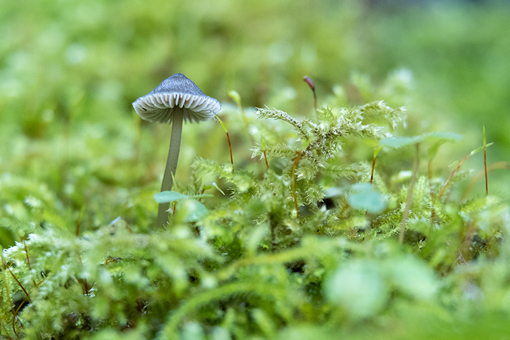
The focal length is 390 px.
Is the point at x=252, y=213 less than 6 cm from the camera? no
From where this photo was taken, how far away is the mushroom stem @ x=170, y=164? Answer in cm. ~10.3 cm
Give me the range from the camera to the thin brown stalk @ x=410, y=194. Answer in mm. ~83 mm
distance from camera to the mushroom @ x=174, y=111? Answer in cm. ~10.2 cm
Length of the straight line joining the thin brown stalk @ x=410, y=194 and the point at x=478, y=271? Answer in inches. ~0.8 in
